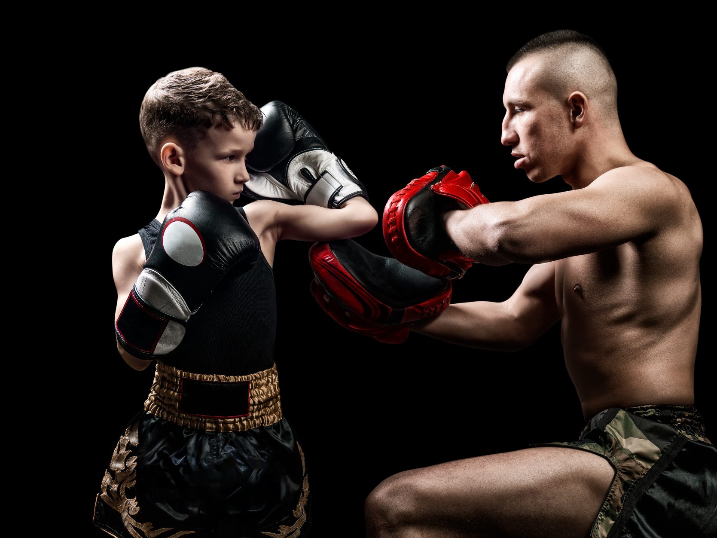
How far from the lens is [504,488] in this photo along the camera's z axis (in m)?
2.83

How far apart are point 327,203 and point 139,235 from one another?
61cm

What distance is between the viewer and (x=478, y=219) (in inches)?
117

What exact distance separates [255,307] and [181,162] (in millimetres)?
505

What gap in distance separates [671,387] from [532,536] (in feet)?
2.16

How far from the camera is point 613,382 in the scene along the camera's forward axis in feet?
10.1

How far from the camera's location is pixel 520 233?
2833 mm

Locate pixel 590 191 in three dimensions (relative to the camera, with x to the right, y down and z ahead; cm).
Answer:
(69, -23, 289)

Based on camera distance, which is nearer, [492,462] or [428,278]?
[492,462]

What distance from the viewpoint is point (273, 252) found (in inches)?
126

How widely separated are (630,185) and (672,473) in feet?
2.89

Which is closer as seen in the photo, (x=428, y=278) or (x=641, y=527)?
(x=641, y=527)

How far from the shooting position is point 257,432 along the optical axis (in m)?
3.10

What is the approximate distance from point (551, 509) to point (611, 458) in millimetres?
256

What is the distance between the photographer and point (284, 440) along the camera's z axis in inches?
124

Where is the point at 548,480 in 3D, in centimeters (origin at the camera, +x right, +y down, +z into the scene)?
(56, 62, 284)

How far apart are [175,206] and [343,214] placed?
539mm

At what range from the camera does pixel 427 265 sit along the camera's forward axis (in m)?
3.15

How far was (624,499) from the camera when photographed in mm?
2872

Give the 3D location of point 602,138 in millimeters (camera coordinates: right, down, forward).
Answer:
(807, -434, 3204)
